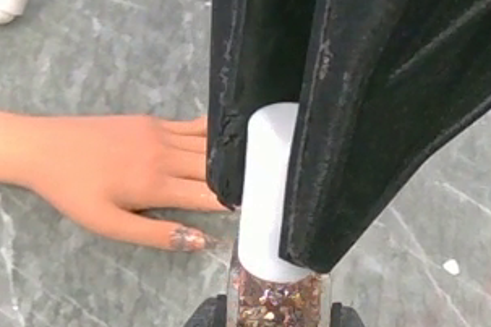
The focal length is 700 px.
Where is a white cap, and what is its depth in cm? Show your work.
Location: (273, 120)
Endpoints: (261, 108), (276, 282)
Size in the image = √((276 - 261)² + (282 - 108)²) = 175 px
True size ≈ 3.2 cm
Distance = focal length × true size / size in the image = 700 × 3.2 / 175 = 12.8 cm
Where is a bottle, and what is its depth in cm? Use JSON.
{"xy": [276, 290], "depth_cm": 13.1}
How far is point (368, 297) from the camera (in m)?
0.434
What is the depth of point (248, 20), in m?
0.109
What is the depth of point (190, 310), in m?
0.428
